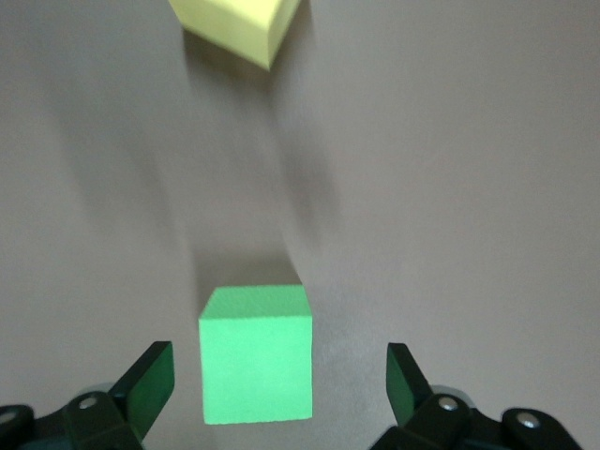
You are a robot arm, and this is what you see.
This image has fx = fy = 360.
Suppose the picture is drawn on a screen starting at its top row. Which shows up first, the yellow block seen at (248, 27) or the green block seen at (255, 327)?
the yellow block
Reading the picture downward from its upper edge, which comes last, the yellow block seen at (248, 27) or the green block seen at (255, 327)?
the green block
